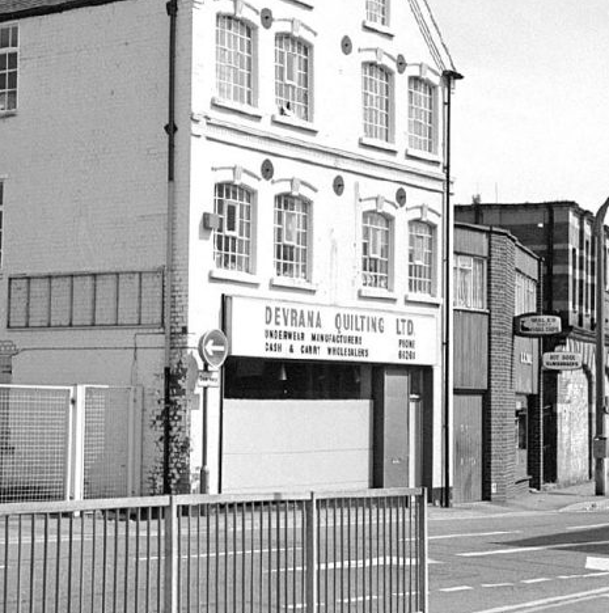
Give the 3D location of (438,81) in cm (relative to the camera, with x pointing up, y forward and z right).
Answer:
(526, 3698, 313)

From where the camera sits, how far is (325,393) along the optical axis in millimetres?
33258

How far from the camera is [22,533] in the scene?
8185mm

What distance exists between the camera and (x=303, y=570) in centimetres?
1096

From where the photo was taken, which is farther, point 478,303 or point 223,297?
point 478,303

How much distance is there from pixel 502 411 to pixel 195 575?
29174mm

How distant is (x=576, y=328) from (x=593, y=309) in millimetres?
12352

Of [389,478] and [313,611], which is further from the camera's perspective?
[389,478]

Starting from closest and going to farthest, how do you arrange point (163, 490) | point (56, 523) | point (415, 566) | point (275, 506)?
point (56, 523) → point (275, 506) → point (415, 566) → point (163, 490)

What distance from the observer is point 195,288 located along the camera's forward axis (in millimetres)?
28686

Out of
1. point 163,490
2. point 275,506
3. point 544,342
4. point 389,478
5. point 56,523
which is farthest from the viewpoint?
point 544,342

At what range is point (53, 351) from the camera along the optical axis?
98.3 ft

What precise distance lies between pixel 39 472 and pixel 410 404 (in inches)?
430

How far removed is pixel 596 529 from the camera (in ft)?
93.5

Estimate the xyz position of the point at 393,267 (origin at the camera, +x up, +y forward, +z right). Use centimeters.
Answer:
(85, 3488, 196)

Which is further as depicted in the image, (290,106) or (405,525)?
(290,106)

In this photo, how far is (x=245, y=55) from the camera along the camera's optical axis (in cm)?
3073

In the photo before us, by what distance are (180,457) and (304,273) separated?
5.54 meters

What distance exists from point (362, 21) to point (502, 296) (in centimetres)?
832

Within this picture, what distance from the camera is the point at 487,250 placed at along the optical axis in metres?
38.6

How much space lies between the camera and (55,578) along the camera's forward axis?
847 cm

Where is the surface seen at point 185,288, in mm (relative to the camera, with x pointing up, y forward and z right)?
(319, 28538, -2155)

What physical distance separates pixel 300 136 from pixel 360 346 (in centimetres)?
465
